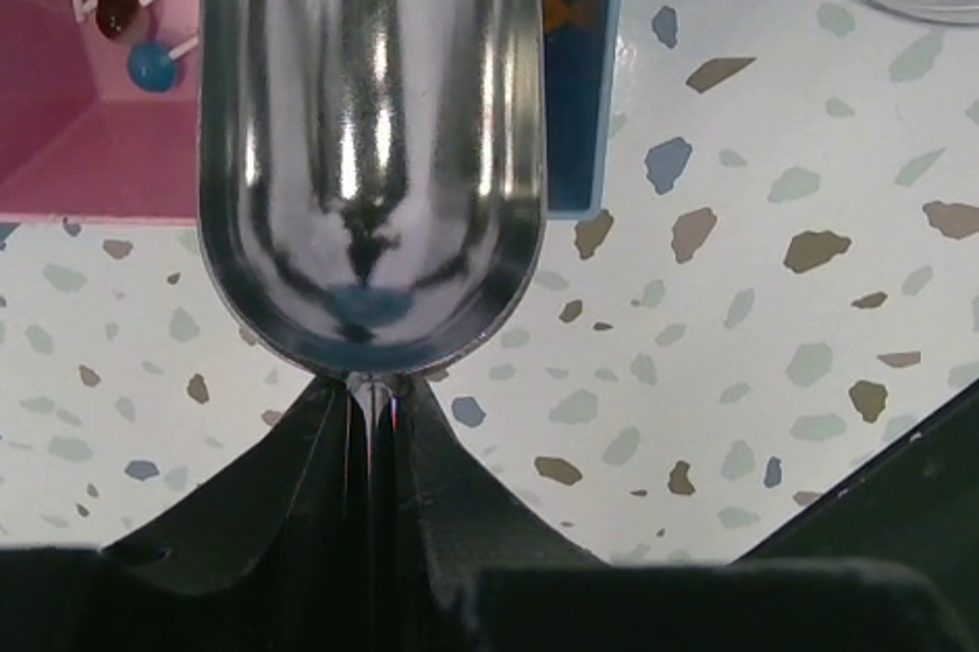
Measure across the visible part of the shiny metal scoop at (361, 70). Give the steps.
Physical span ≈ 5.4 cm
Opposite edges: (202, 70), (541, 70)
Apparent span = 541 - 202 = 339 px
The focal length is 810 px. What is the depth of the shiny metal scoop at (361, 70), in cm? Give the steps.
Distance from the camera = focal length · physical span / apparent span = 810 · 5.4 / 339 = 12.9 cm
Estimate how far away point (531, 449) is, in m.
0.313
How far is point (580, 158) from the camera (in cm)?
17.7
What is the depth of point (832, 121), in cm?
23.0
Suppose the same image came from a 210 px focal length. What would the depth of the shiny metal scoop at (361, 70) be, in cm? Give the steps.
Distance from the camera = focal length · physical span / apparent span = 210 · 5.4 / 339 = 3.3 cm
